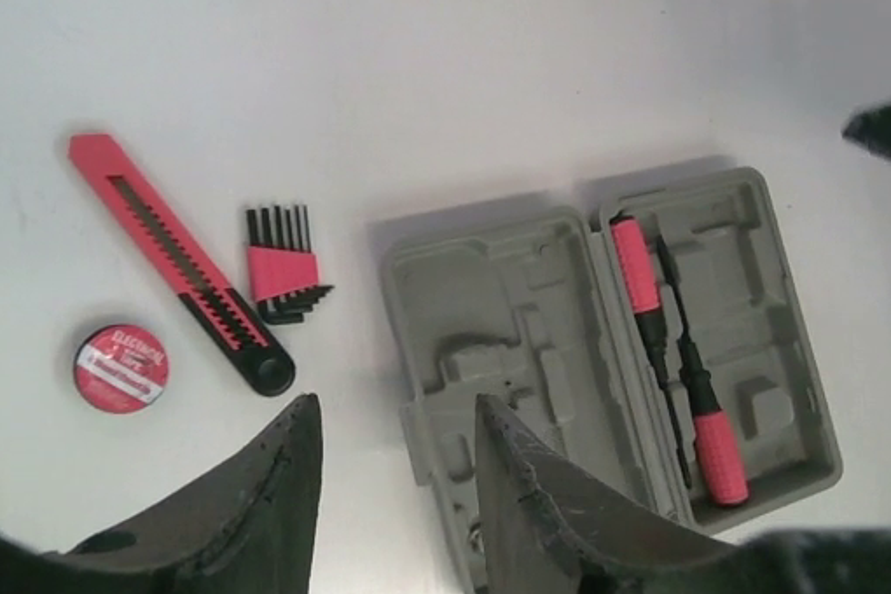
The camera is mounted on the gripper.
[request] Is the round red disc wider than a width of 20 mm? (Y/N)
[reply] Y
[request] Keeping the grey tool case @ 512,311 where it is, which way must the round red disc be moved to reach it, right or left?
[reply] right
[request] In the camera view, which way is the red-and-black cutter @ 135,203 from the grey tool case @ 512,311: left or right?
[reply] left
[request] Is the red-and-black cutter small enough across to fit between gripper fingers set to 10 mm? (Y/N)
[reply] N
